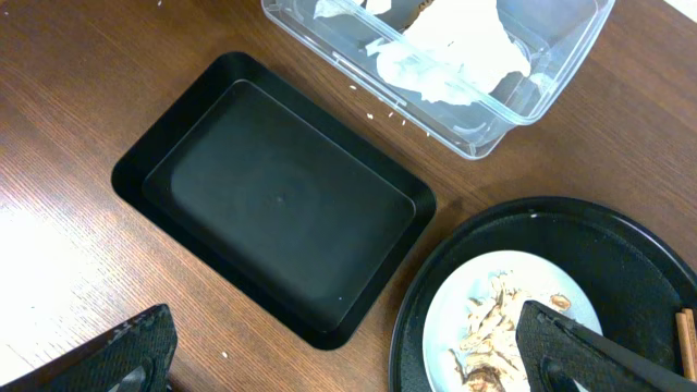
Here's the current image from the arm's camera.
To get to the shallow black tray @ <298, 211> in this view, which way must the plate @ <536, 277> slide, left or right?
Left
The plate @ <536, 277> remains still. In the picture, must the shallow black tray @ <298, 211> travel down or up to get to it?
Down
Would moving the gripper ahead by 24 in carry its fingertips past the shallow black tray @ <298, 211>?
Yes
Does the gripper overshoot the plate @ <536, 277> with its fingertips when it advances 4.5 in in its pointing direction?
No
